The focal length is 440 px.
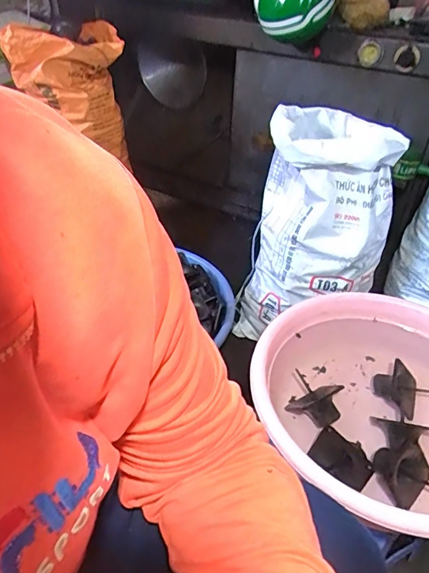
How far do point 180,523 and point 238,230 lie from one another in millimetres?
1945

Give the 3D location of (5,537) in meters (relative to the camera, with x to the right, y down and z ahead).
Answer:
(-0.092, 0.110, 0.192)

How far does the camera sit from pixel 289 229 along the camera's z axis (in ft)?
4.432

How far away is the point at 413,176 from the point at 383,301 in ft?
2.710

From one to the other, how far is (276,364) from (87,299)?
661 millimetres

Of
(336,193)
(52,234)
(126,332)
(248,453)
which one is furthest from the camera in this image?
(336,193)

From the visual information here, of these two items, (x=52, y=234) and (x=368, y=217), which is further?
(x=368, y=217)

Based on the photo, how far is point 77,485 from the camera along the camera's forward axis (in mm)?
219

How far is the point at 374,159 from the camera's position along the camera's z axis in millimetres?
1153

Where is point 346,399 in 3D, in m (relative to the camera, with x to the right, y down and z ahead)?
(0.231, 0.198, 0.778)

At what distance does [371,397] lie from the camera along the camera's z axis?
0.794 m

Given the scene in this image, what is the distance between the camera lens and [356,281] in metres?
1.386

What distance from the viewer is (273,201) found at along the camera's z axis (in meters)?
1.368

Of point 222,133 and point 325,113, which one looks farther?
point 222,133

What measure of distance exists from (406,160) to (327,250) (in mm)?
500

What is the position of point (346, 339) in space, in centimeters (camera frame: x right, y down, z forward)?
(25.3, 10.2, 85.0)

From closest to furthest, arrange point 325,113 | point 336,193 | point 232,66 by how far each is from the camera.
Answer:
1. point 336,193
2. point 325,113
3. point 232,66

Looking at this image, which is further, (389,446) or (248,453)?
(389,446)

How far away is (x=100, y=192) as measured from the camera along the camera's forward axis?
0.665ft

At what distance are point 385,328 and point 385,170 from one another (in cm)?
62.5

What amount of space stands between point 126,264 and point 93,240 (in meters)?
0.020

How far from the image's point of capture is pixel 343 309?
34.18 inches

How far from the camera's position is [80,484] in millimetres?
220
